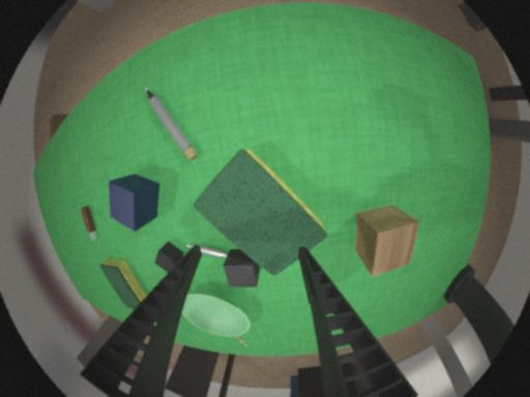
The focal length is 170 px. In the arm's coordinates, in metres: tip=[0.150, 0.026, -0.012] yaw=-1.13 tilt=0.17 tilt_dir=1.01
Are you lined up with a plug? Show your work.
Plug: pixel (211, 250)
Going straight down, the gripper lands at: (251, 241)
Gap right in the image ≈ -0.044 m
Gap up in the image ≈ -0.025 m
Image right, in the arm's axes = (cos(yaw), sin(yaw)) = (cos(-1.13), sin(-1.13)) = (0.427, -0.904)
Image up, in the arm's axes = (-sin(yaw), cos(yaw)) = (0.904, 0.427)
Move = gap right × image right + gap up × image up = -0.044 × (0.427, -0.904) + (-0.025) × (0.904, 0.427) = (-0.041, 0.029) m
Target = tip + move = (0.150, 0.026) + (-0.041, 0.029) = (0.109, 0.055) m
Length of the move = √((-0.041)² + 0.029²) = 0.050 m
Lined up (within 0.02 m)? 0.050 ≥ 0.02, so no
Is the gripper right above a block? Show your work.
Block: pixel (134, 201)
Going straight down, the gripper lands at: (251, 241)
Gap right in the image ≈ -0.100 m
Gap up in the image ≈ 0.035 m
Image right, in the arm's axes = (cos(yaw), sin(yaw)) = (cos(-1.13), sin(-1.13)) = (0.427, -0.904)
Image up, in the arm's axes = (-sin(yaw), cos(yaw)) = (0.904, 0.427)
Move = gap right × image right + gap up × image up = -0.100 × (0.427, -0.904) + 0.035 × (0.904, 0.427) = (-0.011, 0.105) m
Target = tip + move = (0.150, 0.026) + (-0.011, 0.105) = (0.139, 0.131) m
Length of the move = √((-0.011)² + 0.105²) = 0.106 m
Lined up (within 0.02 m)? 0.106 ≥ 0.02, so no
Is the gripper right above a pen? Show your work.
Pen: pixel (172, 126)
Going straight down, the gripper lands at: (251, 241)
Gap right in the image ≈ -0.072 m
Gap up in the image ≈ 0.094 m
Image right, in the arm's axes = (cos(yaw), sin(yaw)) = (cos(-1.13), sin(-1.13)) = (0.427, -0.904)
Image up, in the arm's axes = (-sin(yaw), cos(yaw)) = (0.904, 0.427)
Move = gap right × image right + gap up × image up = -0.072 × (0.427, -0.904) + 0.094 × (0.904, 0.427) = (0.054, 0.105) m
Target = tip + move = (0.150, 0.026) + (0.054, 0.105) = (0.204, 0.131) m
Length of the move = √(0.054² + 0.105²) = 0.118 m
Lined up (within 0.02 m)? 0.118 ≥ 0.02, so no
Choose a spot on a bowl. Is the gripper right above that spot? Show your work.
Bowl: pixel (215, 314)
Going straight down, the gripper lands at: (251, 241)
Gap right in the image ≈ -0.060 m
Gap up in the image ≈ -0.141 m
Image right, in the arm's axes = (cos(yaw), sin(yaw)) = (cos(-1.13), sin(-1.13)) = (0.427, -0.904)
Image up, in the arm's axes = (-sin(yaw), cos(yaw)) = (0.904, 0.427)
Move = gap right × image right + gap up × image up = -0.060 × (0.427, -0.904) + (-0.141) × (0.904, 0.427) = (-0.153, -0.006) m
Target = tip + move = (0.150, 0.026) + (-0.153, -0.006) = (-0.003, 0.020) m
Length of the move = √((-0.153)² + (-0.006)²) = 0.153 m
Lined up (within 0.02 m)? 0.153 ≥ 0.02, so no
